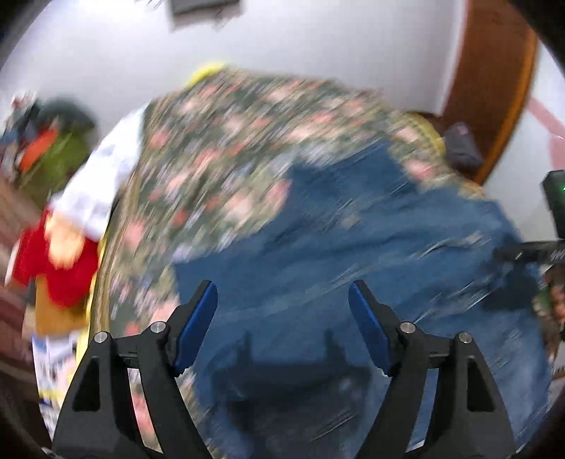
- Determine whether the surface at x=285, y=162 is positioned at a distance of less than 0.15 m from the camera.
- no
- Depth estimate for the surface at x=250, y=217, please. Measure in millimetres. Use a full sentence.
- In camera coordinates, the surface at x=250, y=217 has a depth of 326 mm.
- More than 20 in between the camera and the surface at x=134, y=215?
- no
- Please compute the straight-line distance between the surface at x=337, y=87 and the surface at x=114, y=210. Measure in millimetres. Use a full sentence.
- As the crow flies, the surface at x=337, y=87 to the surface at x=114, y=210 is 658 mm.
